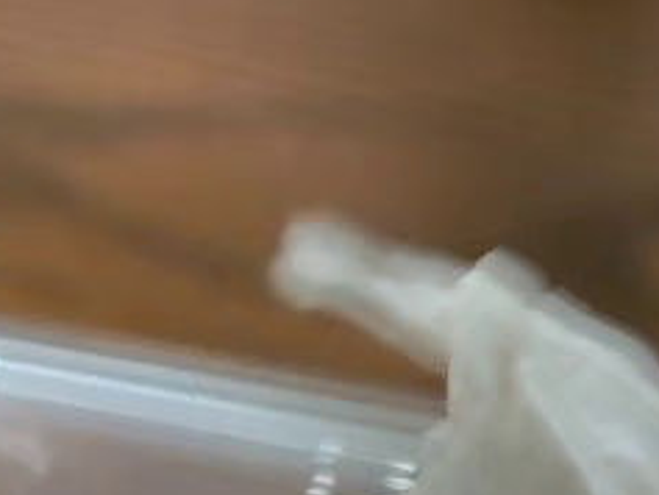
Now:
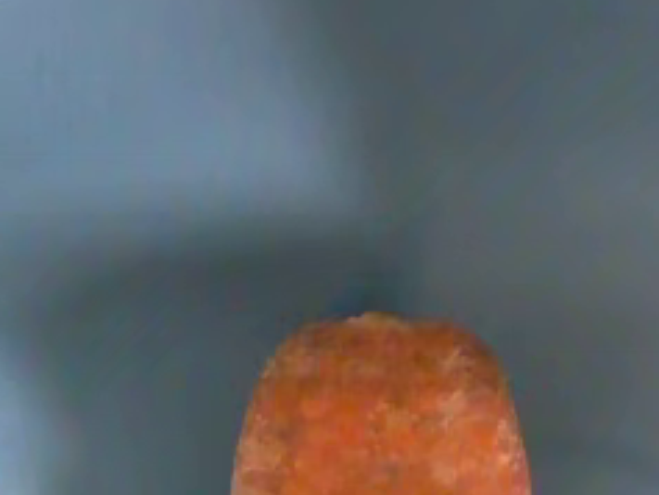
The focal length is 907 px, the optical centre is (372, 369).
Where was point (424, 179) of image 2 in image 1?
out of view
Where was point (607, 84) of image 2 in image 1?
out of view
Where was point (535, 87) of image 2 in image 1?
out of view
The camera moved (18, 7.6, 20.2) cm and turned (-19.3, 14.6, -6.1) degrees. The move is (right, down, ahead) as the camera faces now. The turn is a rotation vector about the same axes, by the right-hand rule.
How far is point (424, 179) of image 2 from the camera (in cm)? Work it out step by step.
In image 1: out of view, so can't triangulate
Estimated depth ≈ 9.2 cm
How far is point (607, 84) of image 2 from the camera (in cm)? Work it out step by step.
In image 1: out of view, so can't triangulate
Estimated depth ≈ 8.9 cm
